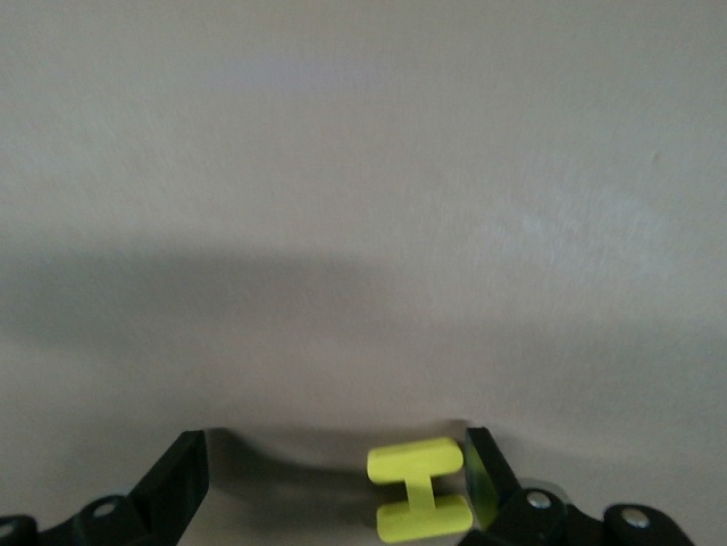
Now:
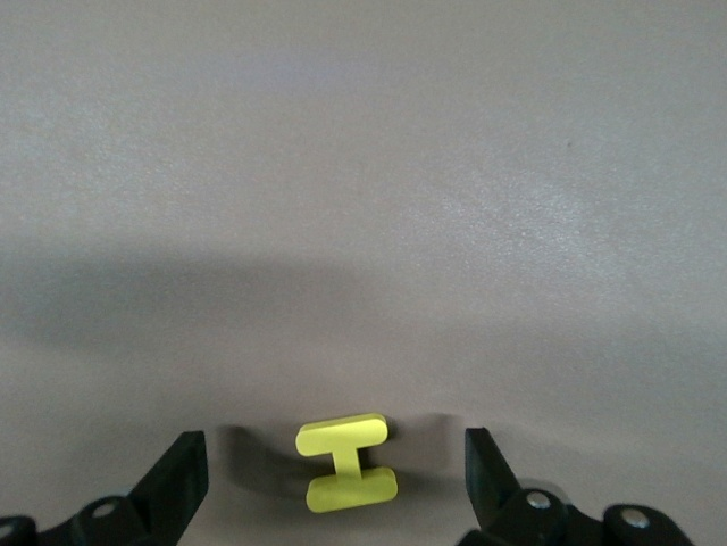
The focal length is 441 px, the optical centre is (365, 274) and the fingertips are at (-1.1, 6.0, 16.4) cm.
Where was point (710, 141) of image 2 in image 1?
out of view
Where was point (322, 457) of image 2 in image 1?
[394, 485]
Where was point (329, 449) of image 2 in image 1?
[401, 476]
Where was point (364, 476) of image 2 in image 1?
[437, 505]
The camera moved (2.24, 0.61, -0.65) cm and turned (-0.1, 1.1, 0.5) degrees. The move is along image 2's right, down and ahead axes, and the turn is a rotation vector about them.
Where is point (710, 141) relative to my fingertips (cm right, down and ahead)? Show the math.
In image 1: out of view, so can't triangulate
Depth by eye ≈ 15.8 cm
Right of the camera = (x - centre x) * depth / focal length = (710 - 365) * 15.8 / 441 = 12.4 cm
Down from the camera = (y - centre y) * depth / focal length = (141 - 274) * 15.8 / 441 = -4.8 cm
From the fingertips = (right, down, depth) - fingertips = (12.4, -4.8, 15.8) - (-1.1, 6.0, 16.4) = (13.5, -10.8, -0.6) cm
Between the fingers? no
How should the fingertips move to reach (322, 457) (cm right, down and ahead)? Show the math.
In image 1: (394, 485)
Lens distortion: small
Corrected for the turn = (394, 485) rotated by (0.1, -1.1, -0.5) degrees = (387, 484)
Parallax in x = 387 - 322 = 65 px
Pixels from centre = 387 - 365 = 22 px
Depth = (focal length * move right - pixels from centre * move ahead) / parallax = (441 * 2.24 - 22 * (-0.65)) / 65 = (987.84 - (-14.3)) / 65 = 1002.14 / 65 = 15.4 cm
Right of the camera = (x - centre x) * depth / focal length = (322 - 365) * 15.4 / 441 = -1.5 cm
Down from the camera = (y - centre y) * depth / focal length = (457 - 274) * 15.4 / 441 = 6.4 cm
From the fingertips = (right, down, depth) - fingertips = (-1.5, 6.4, 15.4) - (-1.1, 6.0, 16.4) = (-0.4, 0.4, -1.0) cm
Between the fingers? yes
